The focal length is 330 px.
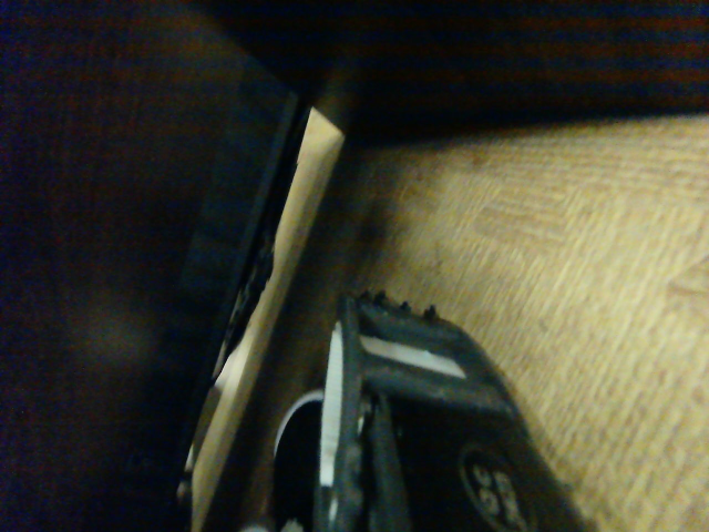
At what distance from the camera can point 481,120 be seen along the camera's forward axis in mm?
110

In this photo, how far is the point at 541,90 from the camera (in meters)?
0.081

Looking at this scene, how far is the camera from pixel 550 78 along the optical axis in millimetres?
75

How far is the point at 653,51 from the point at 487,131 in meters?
0.053

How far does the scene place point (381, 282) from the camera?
0.138 meters

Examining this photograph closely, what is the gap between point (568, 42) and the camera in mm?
64

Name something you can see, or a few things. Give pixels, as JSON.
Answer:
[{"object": "dark upright panel", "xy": [110, 222]}]

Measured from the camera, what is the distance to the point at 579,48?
0.208 ft

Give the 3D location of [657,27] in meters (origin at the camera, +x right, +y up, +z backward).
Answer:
(0.054, 0.035, -0.051)

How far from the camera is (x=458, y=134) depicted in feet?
0.397

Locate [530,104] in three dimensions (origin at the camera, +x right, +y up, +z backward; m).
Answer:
(0.055, 0.037, -0.088)

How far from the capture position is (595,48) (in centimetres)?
6.2
